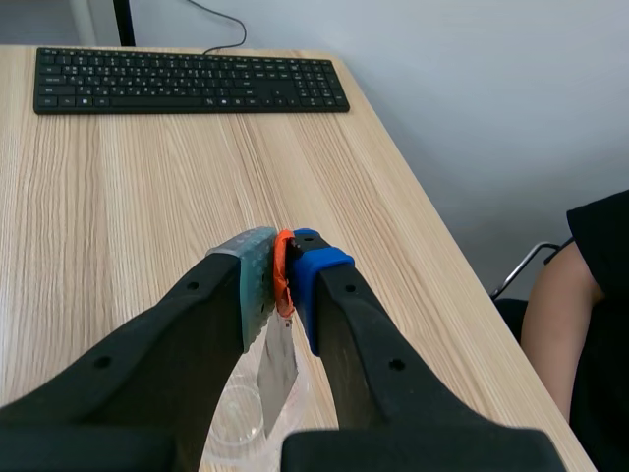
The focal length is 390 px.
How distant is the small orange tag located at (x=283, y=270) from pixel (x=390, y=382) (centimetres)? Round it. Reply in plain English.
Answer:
Between pixel (x=390, y=382) and the small orange tag located at (x=283, y=270), the distance is 7 centimetres.
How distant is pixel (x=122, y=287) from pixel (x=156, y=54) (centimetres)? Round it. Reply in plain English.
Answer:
Between pixel (x=156, y=54) and pixel (x=122, y=287), the distance is 36 centimetres.
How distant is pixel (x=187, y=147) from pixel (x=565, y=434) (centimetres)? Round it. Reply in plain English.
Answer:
Between pixel (x=565, y=434) and pixel (x=187, y=147), the distance is 52 centimetres.
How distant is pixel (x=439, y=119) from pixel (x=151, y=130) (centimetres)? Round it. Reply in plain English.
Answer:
Between pixel (x=151, y=130) and pixel (x=439, y=119), the distance is 49 centimetres.
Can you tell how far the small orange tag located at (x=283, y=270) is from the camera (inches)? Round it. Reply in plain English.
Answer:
The distance between the lens and the small orange tag located at (x=283, y=270) is 5 inches.
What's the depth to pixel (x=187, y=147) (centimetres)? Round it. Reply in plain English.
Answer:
Pixel (x=187, y=147) appears at a camera distance of 48 centimetres.
